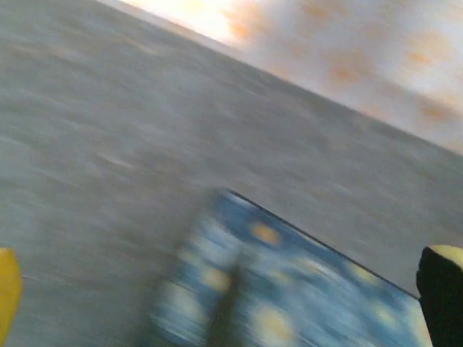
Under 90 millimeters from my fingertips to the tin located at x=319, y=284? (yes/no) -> no
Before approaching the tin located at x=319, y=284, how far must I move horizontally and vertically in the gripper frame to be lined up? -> right 61 millimeters, down 120 millimeters
